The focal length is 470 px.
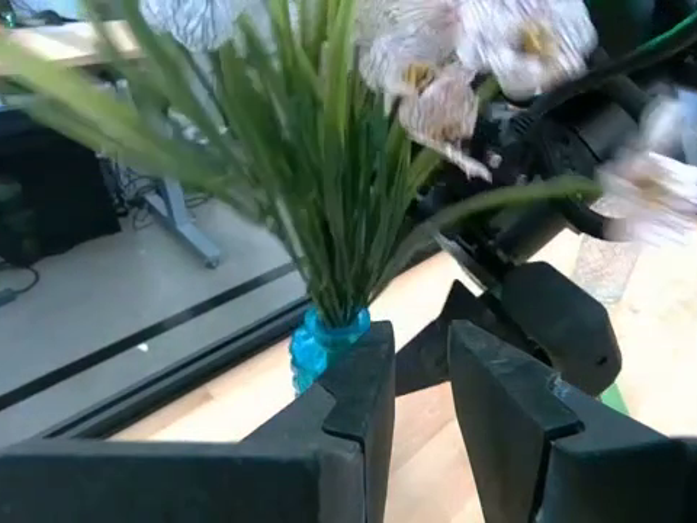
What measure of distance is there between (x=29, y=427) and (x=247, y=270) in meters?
0.92

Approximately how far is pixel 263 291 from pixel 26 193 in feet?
3.51

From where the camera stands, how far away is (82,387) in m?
1.53

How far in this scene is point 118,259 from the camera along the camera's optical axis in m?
2.14

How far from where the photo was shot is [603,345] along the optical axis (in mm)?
182

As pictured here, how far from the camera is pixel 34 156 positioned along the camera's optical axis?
1.99 meters

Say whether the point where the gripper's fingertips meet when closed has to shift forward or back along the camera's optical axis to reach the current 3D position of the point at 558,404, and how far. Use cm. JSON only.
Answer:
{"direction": "back", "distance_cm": 4.4}

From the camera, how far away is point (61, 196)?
2.12 metres

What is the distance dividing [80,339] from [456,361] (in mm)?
1908

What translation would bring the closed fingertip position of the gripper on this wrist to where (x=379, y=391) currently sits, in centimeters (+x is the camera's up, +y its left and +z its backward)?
(-0.1, 1.1, 3.4)

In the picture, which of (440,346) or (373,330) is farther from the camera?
(440,346)

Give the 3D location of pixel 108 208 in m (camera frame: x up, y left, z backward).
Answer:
(0.250, 1.132, -2.282)

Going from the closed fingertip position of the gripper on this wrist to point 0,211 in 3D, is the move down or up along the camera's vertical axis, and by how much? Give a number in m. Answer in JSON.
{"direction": "up", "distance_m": 0.222}

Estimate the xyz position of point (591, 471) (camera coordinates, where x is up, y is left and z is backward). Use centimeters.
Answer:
(-2.1, -2.5, -4.6)

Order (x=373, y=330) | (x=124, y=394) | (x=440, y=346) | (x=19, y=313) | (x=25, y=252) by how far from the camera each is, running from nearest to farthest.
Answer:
(x=373, y=330), (x=440, y=346), (x=124, y=394), (x=19, y=313), (x=25, y=252)

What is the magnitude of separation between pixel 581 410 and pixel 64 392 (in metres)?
1.76

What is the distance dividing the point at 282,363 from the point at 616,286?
0.34 metres

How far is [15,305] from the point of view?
1885mm

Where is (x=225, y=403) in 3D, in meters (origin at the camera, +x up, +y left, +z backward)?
(-0.112, 0.097, -0.377)

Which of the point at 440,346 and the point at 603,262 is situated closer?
the point at 440,346

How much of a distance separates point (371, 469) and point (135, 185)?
8.984ft

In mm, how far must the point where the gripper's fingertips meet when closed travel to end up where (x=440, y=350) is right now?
119

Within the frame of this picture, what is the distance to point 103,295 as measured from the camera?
1.92m

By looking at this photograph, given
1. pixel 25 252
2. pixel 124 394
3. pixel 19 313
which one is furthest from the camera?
pixel 25 252

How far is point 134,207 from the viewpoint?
252.6 centimetres

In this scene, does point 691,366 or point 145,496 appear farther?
point 691,366

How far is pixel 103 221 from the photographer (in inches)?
89.97
